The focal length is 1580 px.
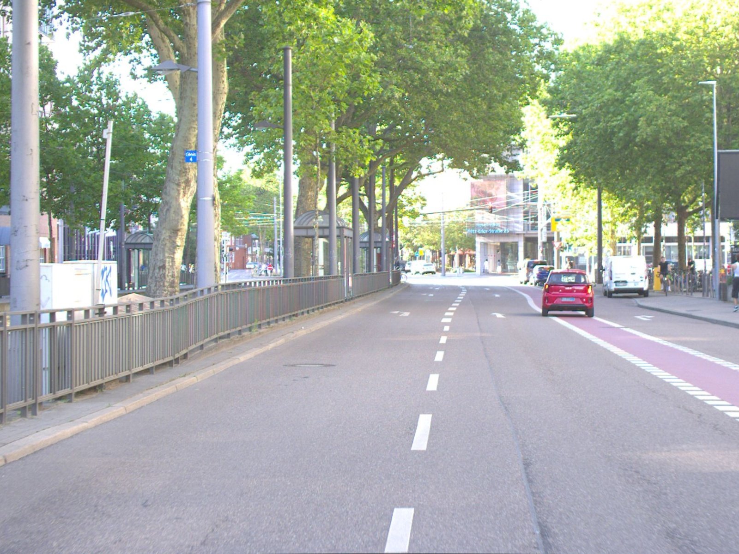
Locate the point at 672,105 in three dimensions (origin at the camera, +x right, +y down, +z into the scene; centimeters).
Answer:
(1491, -838, 7771)

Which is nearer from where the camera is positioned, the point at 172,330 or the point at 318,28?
the point at 172,330

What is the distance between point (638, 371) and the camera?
74.1ft

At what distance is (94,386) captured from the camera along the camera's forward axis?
16.7 meters

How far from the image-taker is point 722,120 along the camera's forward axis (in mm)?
77715

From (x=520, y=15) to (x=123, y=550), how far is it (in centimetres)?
5512

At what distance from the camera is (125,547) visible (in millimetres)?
8420

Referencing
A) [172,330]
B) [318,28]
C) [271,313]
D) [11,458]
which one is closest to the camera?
[11,458]

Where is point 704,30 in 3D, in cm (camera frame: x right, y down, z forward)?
(1644, -1206, 7753)

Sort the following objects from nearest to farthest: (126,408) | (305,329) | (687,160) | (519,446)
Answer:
(519,446) → (126,408) → (305,329) → (687,160)

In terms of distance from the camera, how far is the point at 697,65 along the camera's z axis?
77.5m

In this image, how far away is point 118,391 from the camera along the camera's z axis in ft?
57.9

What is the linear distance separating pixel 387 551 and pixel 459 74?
49369mm

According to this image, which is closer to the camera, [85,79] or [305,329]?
[305,329]

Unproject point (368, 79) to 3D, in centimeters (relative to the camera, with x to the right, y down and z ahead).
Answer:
(-5, -731, 5884)

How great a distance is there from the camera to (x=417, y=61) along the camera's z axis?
207 ft

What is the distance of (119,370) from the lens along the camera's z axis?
18.0m

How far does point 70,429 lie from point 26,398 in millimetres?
1032

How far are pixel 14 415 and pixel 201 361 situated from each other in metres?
8.86

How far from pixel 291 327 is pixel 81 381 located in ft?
55.5

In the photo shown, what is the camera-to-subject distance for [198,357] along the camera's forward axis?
2305 cm

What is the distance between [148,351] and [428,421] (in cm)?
552

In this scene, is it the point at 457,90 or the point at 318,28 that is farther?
the point at 457,90
